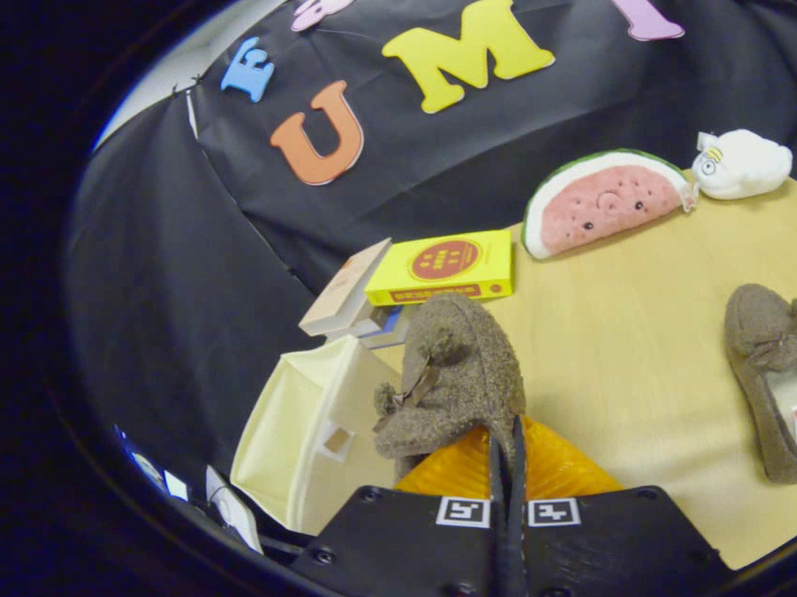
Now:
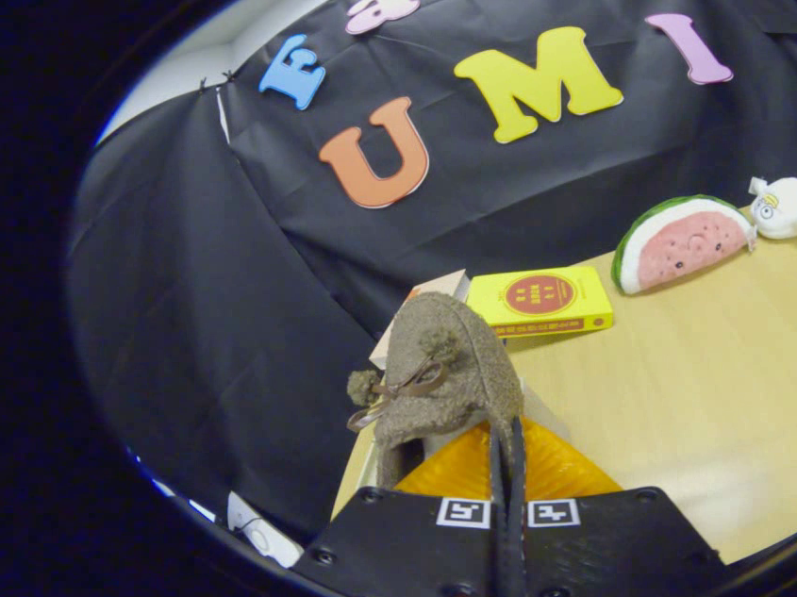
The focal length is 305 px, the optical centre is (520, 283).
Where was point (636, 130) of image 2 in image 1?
[570, 90]
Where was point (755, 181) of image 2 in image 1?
[702, 136]
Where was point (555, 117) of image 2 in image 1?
[481, 83]
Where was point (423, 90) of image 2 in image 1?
[357, 72]
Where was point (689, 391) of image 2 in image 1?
[572, 371]
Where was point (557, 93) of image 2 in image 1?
[483, 60]
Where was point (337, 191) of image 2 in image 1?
[286, 172]
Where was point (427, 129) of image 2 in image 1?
[361, 108]
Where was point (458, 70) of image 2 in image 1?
[386, 50]
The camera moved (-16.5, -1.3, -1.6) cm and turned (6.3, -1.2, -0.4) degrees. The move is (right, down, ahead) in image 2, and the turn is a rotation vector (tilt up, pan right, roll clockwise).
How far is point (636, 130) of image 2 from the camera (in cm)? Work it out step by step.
Match in image 1: (570, 90)
Lens distortion: too large to triangulate
Depth by eye ≈ 64.4 cm
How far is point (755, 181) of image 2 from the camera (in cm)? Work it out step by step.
Match in image 1: (702, 136)
Lens distortion: too large to triangulate
Depth by eye ≈ 50.7 cm
